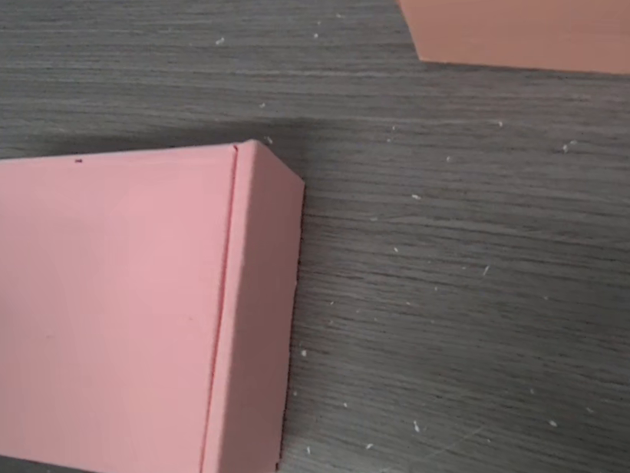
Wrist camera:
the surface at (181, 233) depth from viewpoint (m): 0.180
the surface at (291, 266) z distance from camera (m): 0.198
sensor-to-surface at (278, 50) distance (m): 0.230
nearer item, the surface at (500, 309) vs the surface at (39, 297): surface at (500, 309)
